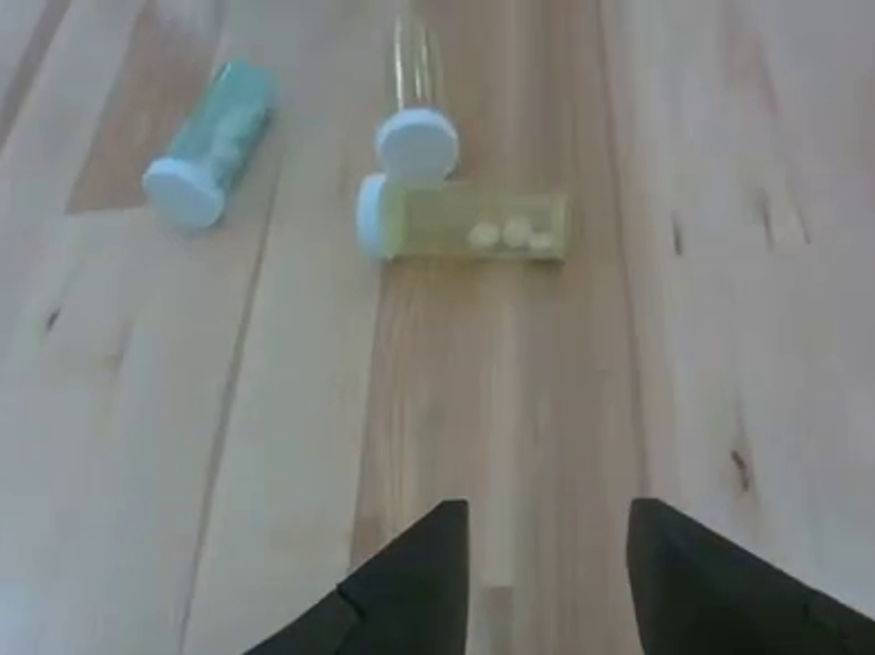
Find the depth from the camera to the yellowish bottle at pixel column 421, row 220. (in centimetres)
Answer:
22.9 cm
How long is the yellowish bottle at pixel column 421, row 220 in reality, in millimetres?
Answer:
64 mm
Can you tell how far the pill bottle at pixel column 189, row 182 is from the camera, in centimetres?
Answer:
24.2 cm
